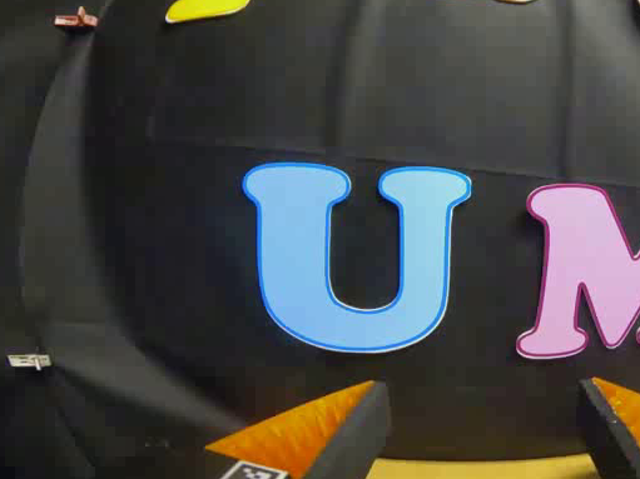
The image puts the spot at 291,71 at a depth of 56 centimetres.
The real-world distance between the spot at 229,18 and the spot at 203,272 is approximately 47 centimetres.
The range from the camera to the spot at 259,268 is 60 centimetres.
